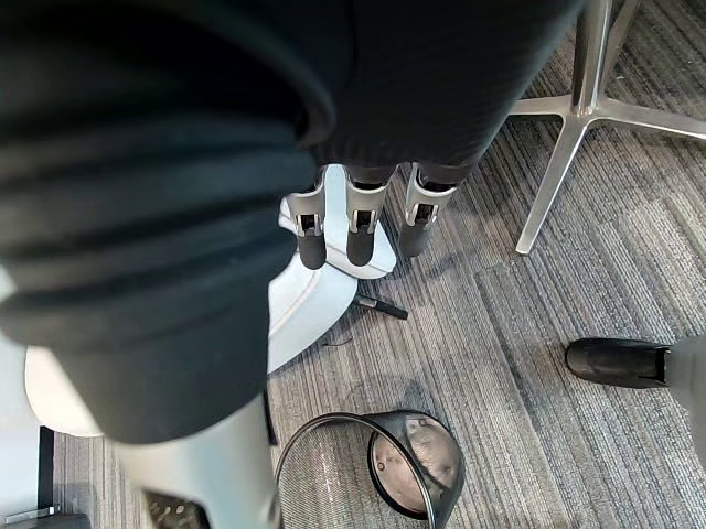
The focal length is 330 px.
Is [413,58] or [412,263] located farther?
[412,263]

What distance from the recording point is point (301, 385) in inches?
31.24

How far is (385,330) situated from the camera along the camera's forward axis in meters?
0.70

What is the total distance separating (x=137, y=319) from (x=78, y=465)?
65.25 inches

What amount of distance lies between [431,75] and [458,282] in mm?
620

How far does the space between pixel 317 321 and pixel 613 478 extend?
48.7cm

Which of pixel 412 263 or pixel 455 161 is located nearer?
pixel 455 161

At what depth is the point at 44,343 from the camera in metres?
0.05

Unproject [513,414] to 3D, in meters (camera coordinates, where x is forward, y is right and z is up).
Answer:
(0.552, 0.282, -0.230)

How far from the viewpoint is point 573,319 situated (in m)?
0.53

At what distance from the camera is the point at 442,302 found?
64.7 cm

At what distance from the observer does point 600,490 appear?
48.1cm

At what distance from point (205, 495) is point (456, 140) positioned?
9.7cm

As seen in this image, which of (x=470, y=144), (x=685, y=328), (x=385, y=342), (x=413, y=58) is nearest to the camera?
(x=413, y=58)

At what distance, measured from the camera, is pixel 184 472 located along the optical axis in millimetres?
73

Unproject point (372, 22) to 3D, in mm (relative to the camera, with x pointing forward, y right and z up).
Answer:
(47, 4, 36)

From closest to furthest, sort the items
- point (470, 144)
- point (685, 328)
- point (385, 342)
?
point (470, 144) < point (685, 328) < point (385, 342)

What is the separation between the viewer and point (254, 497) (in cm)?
8.6

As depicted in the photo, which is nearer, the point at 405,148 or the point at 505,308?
the point at 405,148

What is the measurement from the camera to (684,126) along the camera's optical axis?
465mm

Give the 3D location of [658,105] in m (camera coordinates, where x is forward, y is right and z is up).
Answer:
(0.508, 0.490, 0.267)

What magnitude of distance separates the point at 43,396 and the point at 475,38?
0.86 meters

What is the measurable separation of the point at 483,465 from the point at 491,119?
2.101ft
